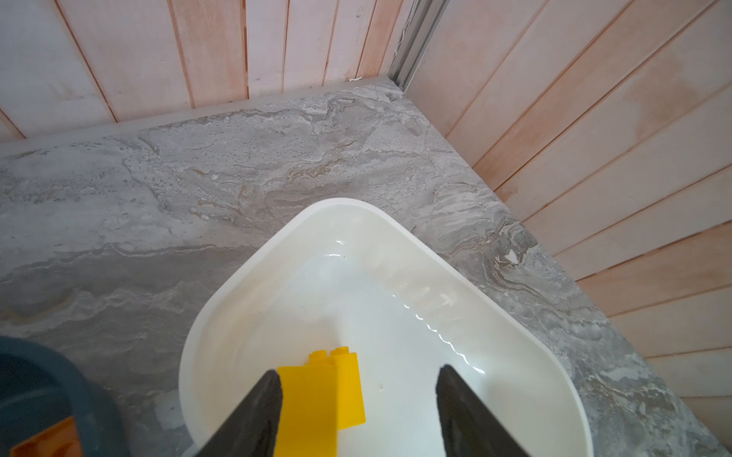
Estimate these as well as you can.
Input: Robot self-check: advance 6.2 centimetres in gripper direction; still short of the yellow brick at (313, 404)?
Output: No
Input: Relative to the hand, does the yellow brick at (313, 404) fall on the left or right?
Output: Left
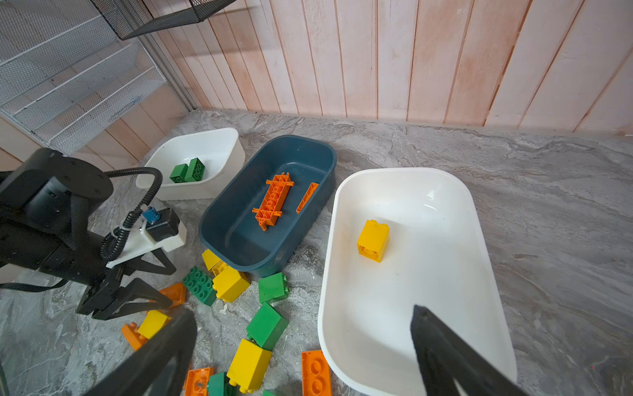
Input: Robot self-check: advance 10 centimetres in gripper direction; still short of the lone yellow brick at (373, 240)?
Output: Yes
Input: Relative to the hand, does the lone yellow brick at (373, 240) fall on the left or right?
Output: Right
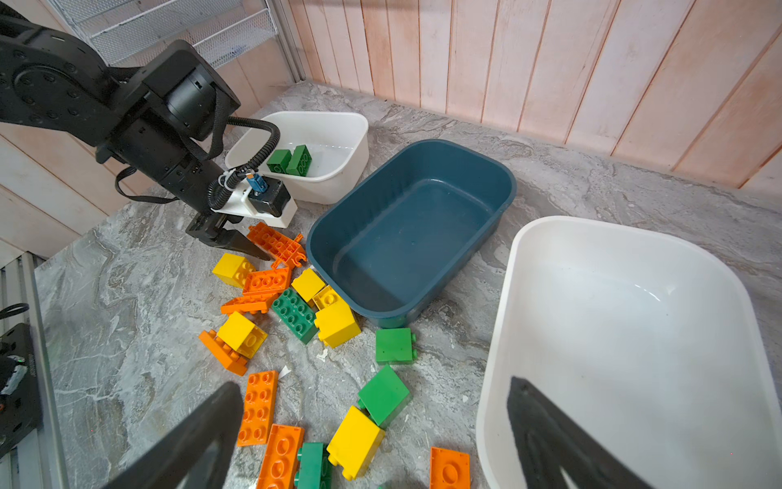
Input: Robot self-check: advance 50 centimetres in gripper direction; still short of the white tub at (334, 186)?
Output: No
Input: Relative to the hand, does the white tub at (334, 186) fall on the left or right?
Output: Left
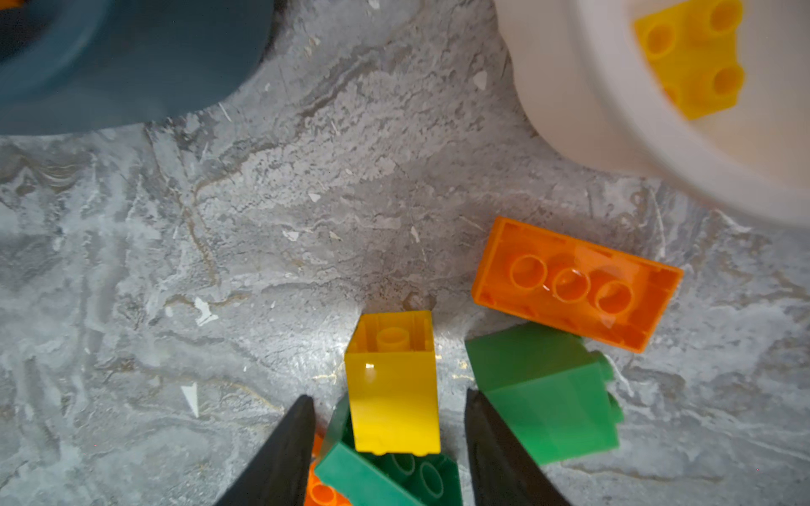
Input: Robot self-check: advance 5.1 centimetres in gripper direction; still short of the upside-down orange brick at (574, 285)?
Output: No
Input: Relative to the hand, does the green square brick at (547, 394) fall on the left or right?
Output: Right
